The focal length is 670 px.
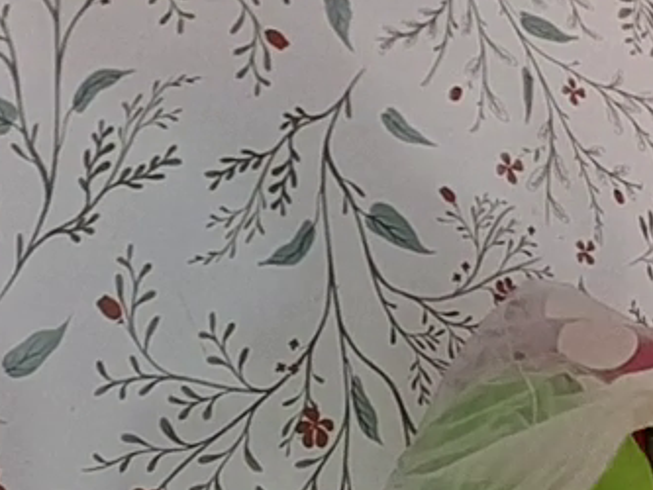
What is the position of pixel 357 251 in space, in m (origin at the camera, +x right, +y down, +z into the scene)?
(0.013, 0.003, 0.272)

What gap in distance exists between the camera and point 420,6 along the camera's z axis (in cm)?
30.4

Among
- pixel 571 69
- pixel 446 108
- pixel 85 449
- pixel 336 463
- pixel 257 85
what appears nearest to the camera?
pixel 85 449

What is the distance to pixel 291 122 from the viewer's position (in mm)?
275

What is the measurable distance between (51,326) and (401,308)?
5.46 inches

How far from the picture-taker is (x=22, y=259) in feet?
0.78

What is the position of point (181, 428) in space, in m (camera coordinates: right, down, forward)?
(-0.055, 0.068, 0.241)

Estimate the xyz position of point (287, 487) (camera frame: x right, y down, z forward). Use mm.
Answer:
(-16, 93, 246)

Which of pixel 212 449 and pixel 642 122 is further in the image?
pixel 642 122

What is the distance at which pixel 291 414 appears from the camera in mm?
253

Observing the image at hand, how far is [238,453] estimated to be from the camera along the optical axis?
244mm

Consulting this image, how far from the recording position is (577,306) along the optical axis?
29.4 cm

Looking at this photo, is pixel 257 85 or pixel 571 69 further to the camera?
pixel 571 69

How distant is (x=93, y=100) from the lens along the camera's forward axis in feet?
0.84

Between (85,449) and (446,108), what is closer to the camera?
(85,449)

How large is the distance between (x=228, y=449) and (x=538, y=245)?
6.44 inches

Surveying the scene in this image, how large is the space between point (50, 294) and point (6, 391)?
4.0 cm

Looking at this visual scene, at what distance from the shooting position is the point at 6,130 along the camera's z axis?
0.802 feet

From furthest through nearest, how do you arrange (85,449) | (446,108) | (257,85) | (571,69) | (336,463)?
(571,69) > (446,108) > (257,85) > (336,463) > (85,449)

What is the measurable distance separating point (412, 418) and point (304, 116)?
0.13 m

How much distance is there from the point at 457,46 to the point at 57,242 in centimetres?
19.8

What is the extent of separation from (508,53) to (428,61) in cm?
4.5

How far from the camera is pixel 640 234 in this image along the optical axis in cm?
31.4
